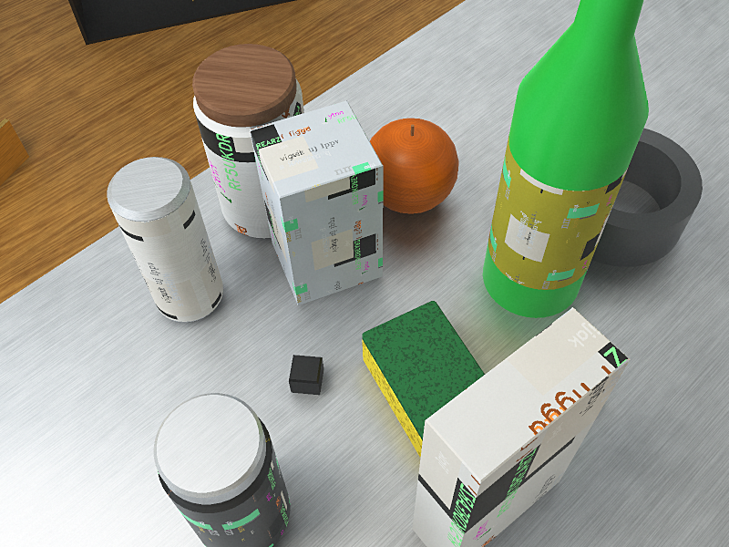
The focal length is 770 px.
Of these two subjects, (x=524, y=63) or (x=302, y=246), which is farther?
(x=524, y=63)

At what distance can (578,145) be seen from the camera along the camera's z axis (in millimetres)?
432

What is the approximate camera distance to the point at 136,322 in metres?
0.591

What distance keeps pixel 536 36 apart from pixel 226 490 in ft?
1.839

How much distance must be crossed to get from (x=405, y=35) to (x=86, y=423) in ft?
5.499

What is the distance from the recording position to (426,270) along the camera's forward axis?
613mm

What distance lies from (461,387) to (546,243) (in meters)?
0.110

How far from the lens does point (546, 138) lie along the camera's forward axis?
1.435 ft

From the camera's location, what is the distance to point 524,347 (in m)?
0.372

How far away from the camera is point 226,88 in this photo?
1.729ft

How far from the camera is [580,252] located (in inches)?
20.53

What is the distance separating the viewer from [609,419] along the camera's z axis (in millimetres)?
540

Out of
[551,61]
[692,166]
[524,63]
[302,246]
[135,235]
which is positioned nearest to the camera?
[551,61]

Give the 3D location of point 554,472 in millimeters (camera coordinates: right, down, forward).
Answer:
(115, 121, 469)

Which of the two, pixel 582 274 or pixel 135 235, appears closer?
pixel 135 235

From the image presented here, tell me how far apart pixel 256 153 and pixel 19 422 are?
0.254 meters

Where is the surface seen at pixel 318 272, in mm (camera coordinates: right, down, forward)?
(-34, -1, 570)
